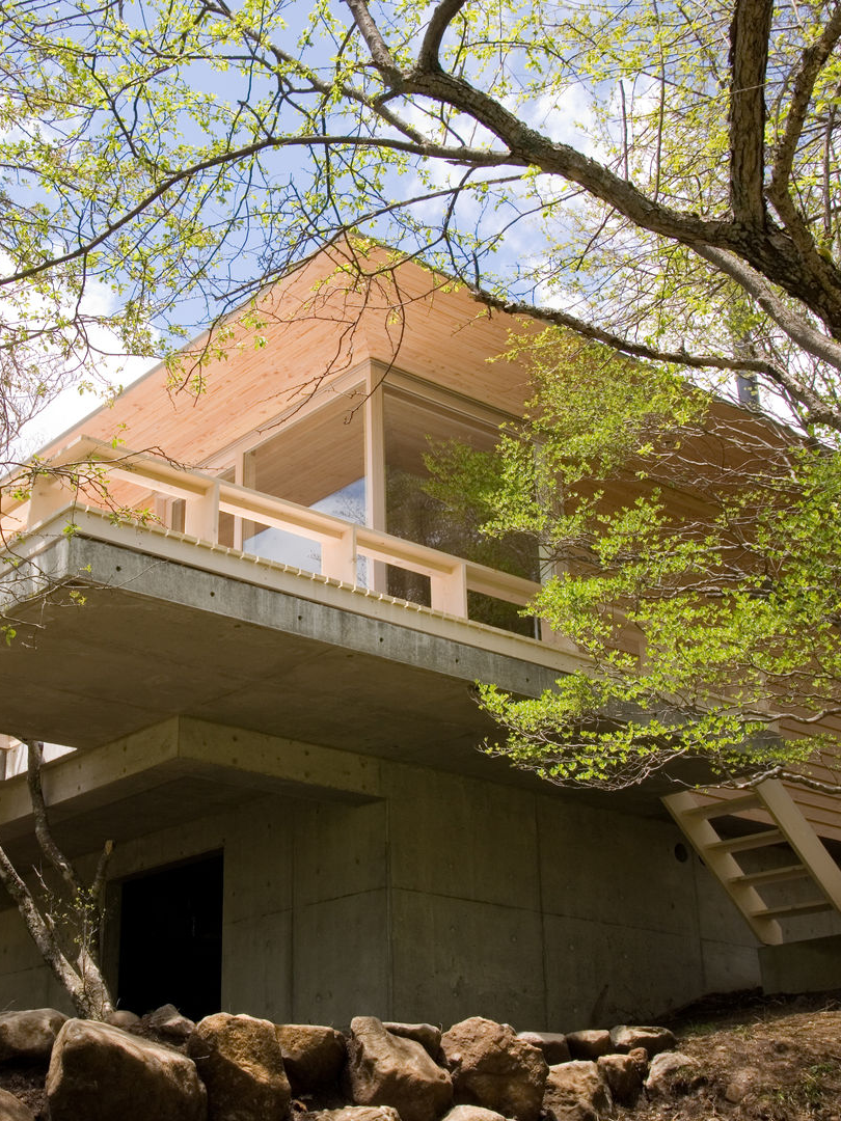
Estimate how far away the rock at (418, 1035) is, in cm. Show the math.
Endpoints: (382, 1022), (443, 1061)
Actual span ≈ 41.0 cm
Apparent span = sqrt((443 - 382)^2 + (1061 - 1022)^2) = 72 px
Focal length ≈ 1300 px
Depth = focal length * actual span / apparent span = 1300 * 41.0 / 72 = 740.3 cm
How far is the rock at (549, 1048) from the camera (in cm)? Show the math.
Endpoints: (517, 1037), (566, 1039)
Actual span ≈ 29.5 cm
Apparent span = sqrt((566 - 517)^2 + (1039 - 1037)^2) = 49 px
Depth = focal length * actual span / apparent span = 1300 * 29.5 / 49 = 782.7 cm
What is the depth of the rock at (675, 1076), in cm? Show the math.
Endpoints: (644, 1080), (707, 1080)
Actual span ≈ 36.0 cm
Apparent span = 707 - 644 = 63 px
Depth = focal length * actual span / apparent span = 1300 * 36.0 / 63 = 742.9 cm
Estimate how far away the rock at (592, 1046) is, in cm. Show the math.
Endpoints: (568, 1047), (613, 1041)
Actual span ≈ 27.0 cm
Apparent span = sqrt((613 - 568)^2 + (1047 - 1041)^2) = 45 px
Depth = focal length * actual span / apparent span = 1300 * 27.0 / 45 = 780.0 cm
